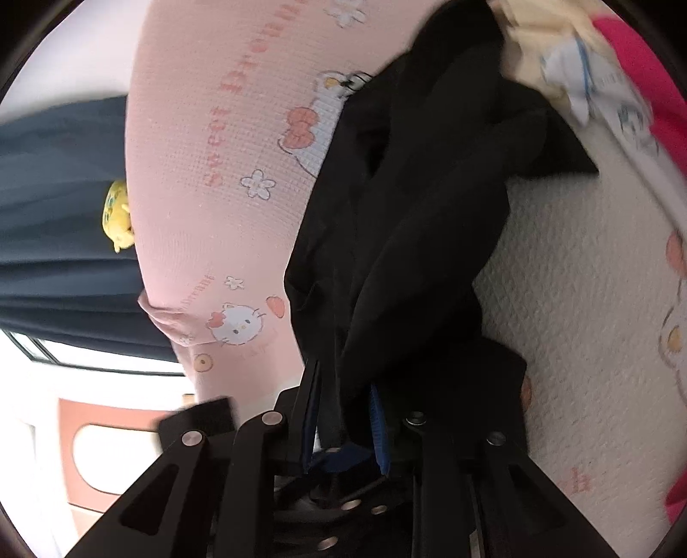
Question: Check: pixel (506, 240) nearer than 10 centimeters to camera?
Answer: No

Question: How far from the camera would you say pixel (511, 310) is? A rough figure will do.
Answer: 15 centimeters

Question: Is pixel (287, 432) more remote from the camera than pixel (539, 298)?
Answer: No

